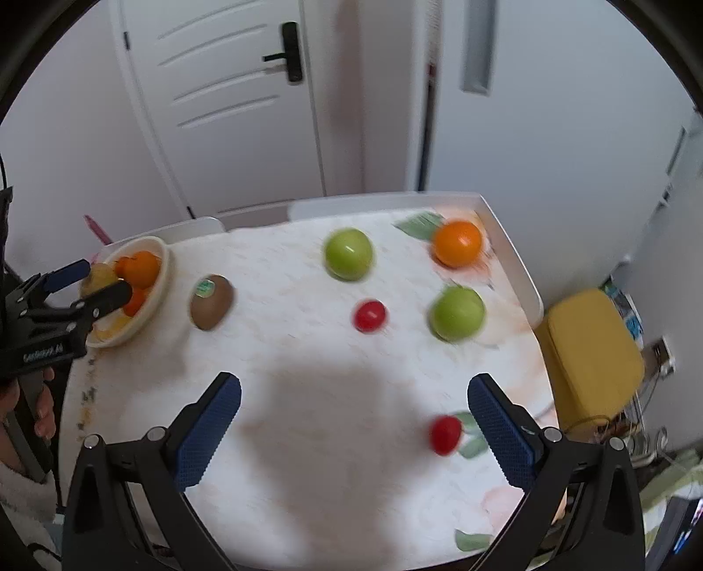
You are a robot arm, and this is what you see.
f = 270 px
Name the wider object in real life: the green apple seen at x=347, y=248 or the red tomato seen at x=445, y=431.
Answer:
green apple
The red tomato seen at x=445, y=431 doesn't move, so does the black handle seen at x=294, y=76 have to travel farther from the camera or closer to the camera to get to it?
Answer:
closer
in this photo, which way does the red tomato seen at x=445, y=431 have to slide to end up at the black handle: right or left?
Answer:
left
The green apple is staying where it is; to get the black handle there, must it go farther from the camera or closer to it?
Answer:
closer
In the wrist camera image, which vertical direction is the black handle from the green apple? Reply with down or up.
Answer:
up
